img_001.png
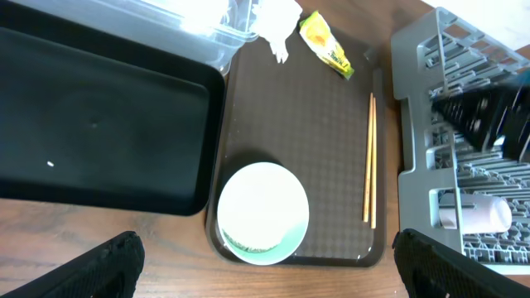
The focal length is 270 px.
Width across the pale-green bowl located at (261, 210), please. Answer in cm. 11.5 centimeters.
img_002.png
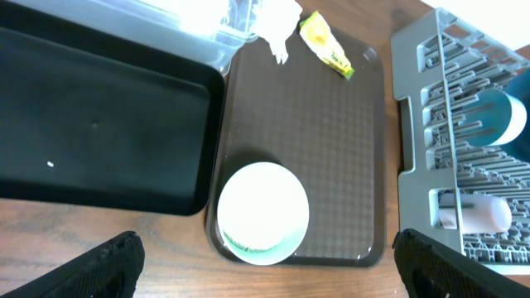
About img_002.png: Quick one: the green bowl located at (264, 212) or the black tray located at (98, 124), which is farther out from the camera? The green bowl.
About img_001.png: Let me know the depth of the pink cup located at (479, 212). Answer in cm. 43.9 centimeters.
